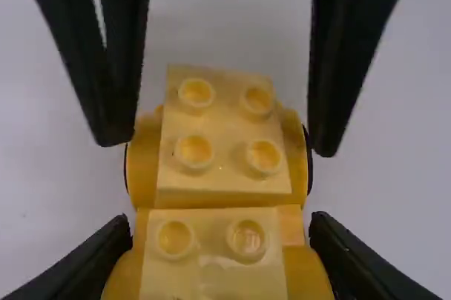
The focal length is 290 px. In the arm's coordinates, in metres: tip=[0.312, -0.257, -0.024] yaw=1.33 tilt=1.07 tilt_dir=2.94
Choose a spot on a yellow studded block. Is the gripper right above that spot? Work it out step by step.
Yellow studded block: at (222, 155)
Spot straight below the gripper: (221, 230)
Error right in the image ≈ 0.003 m
Error up in the image ≈ 0.009 m
Image right, in the arm's axes = (cos(yaw), sin(yaw)) = (cos(1.33), sin(1.33)) = (0.238, 0.971)
Image up, in the arm's axes = (-sin(yaw), cos(yaw)) = (-0.971, 0.238)
Move = error right * image right + error up * image up = 0.003 * (0.238, 0.971) + 0.009 * (-0.971, 0.238) = (-0.008, 0.005) m
Goal = tip + move = (0.312, -0.257) + (-0.008, 0.005) = (0.304, -0.252) m
Length of the move = sqrt((-0.008)^2 + 0.005^2) = 0.009 m
Lined up (within 0.02 m)? 0.009 < 0.02, so yes
